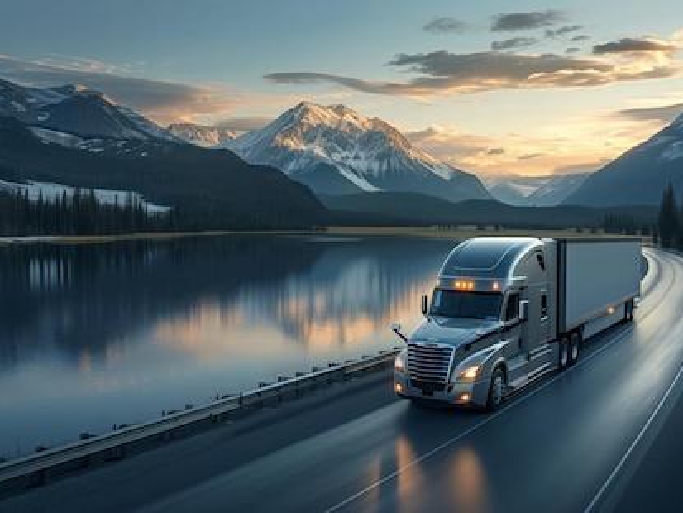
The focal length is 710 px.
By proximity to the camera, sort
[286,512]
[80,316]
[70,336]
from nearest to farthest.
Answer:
1. [286,512]
2. [70,336]
3. [80,316]

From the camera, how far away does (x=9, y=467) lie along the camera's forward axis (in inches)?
570

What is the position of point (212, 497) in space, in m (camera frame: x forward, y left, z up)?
(14.02, 2.56, -4.77)

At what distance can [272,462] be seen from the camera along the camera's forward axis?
16.2m

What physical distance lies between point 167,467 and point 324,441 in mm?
3947

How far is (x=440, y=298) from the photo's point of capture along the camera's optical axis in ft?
73.2

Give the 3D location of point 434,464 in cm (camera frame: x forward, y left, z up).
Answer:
(1601, -208, -468)

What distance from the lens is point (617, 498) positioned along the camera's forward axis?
547 inches

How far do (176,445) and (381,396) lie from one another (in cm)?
735

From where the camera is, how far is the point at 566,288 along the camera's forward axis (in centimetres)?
2541

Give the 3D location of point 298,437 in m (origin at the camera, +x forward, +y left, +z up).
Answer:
(18.17, 1.10, -4.64)

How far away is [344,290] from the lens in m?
78.5

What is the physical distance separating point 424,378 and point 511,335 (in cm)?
357

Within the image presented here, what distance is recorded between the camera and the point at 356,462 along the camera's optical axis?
16069 mm

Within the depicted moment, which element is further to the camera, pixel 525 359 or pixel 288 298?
pixel 288 298

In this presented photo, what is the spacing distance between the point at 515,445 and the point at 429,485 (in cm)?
357

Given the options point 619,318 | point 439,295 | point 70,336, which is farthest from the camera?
point 70,336

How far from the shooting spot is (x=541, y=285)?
2367cm

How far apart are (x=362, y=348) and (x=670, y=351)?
694 inches

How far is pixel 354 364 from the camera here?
2601cm

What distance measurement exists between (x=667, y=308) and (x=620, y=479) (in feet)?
112

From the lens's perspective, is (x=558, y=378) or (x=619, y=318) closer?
(x=558, y=378)

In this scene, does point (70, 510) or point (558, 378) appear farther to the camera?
point (558, 378)
